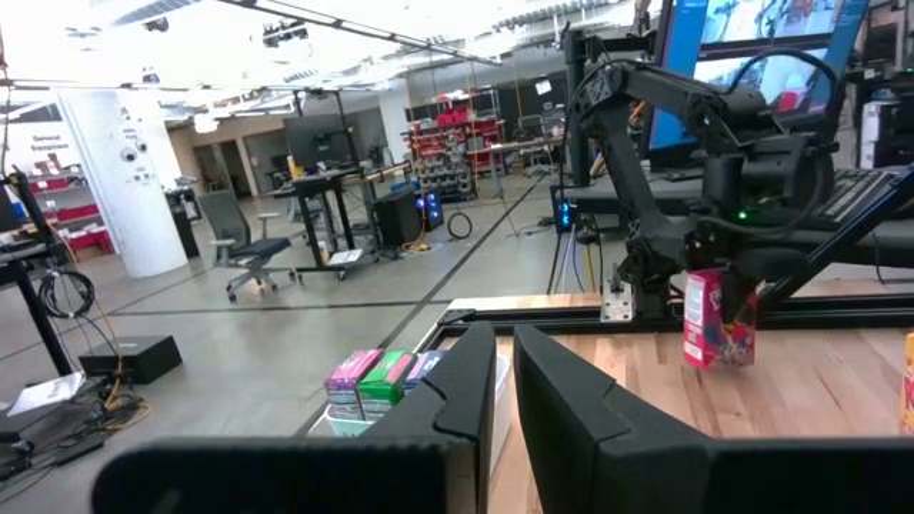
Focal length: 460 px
axial distance tip to the green box @ 382,383: 0.307 m
approach-axis distance from the jaw tips to the purple Raisin Bran box @ 350,371: 0.329 m
lateral correction for the purple Raisin Bran box @ 350,371: left
